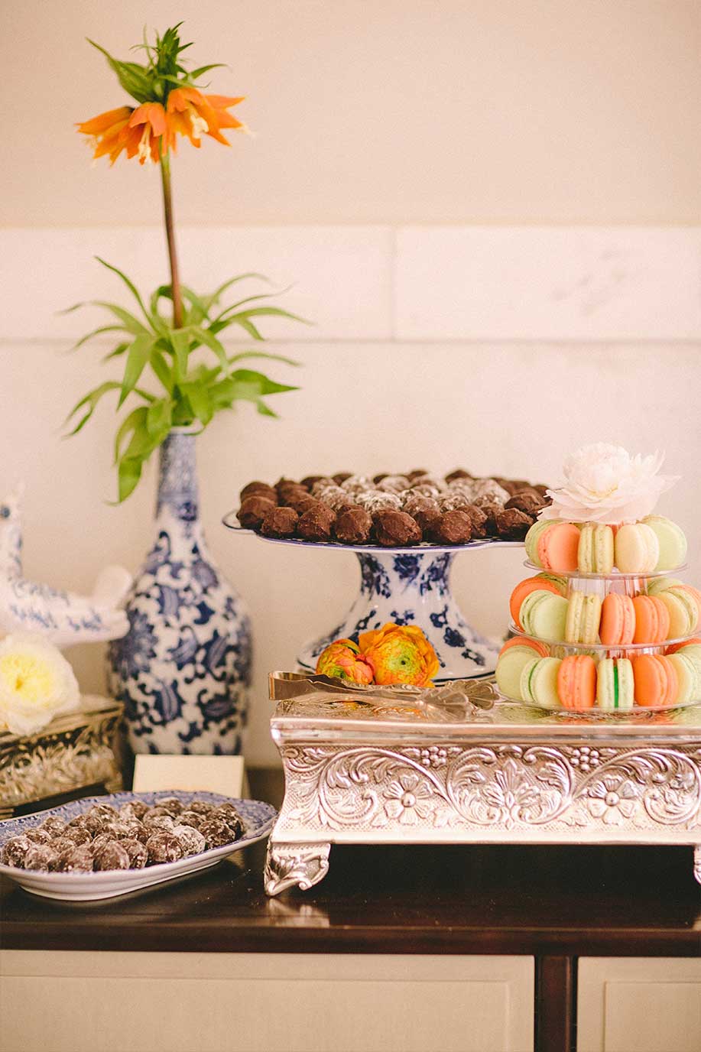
the white place card at 190,774 size along longest axis: 0.10 m.
the blue and white porcelain vase at 181,630 long side: 0.29 m.
the white peony flower at 608,486 end-to-end length: 0.10 m.
the blue and white porcelain vase at 181,630_width: 0.13 m.
the pile of chocolate truffle at 393,508 longest visible dimension: 0.25 m.
length estimate for the blue and white cake stand at 407,601: 0.26 m.
